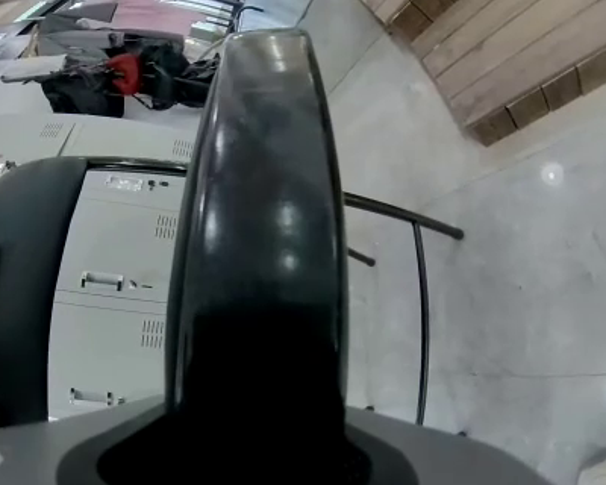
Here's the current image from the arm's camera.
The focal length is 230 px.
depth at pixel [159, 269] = 505mm.
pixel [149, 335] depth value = 431mm.
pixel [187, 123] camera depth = 1167mm.
